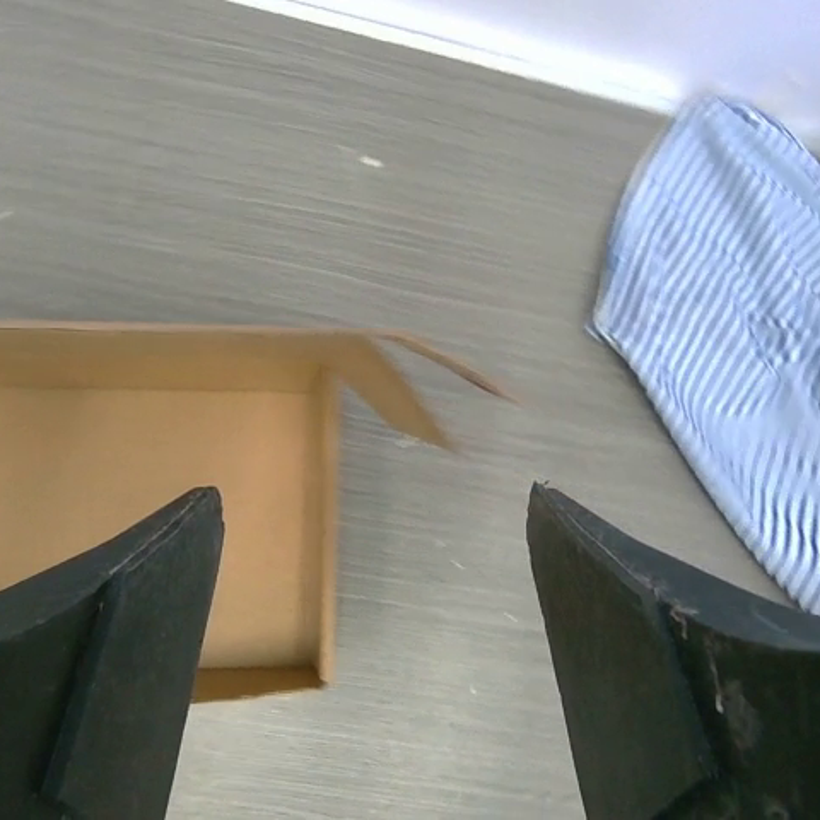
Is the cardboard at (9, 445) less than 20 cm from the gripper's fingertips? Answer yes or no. no
